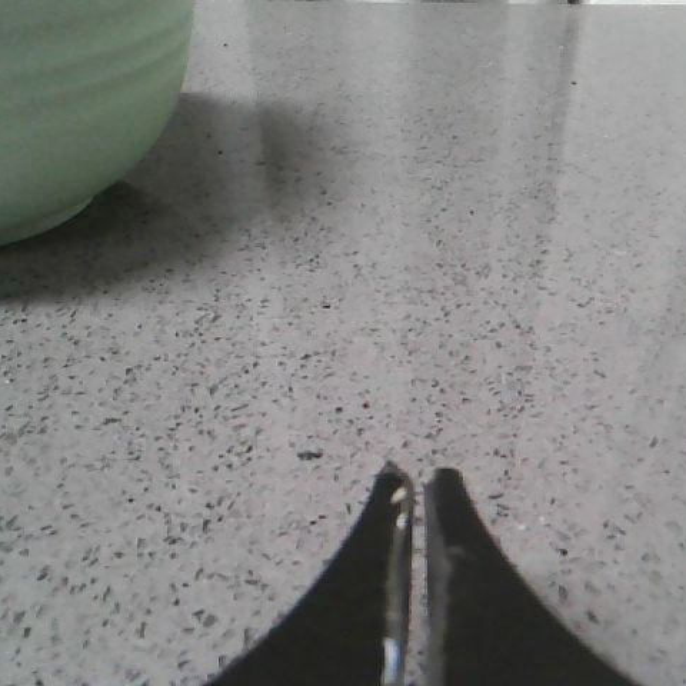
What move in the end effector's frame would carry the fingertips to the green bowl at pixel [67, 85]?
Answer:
Left by 9.7 cm, up by 6.5 cm and forward by 11.5 cm
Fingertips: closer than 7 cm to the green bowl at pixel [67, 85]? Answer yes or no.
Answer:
No
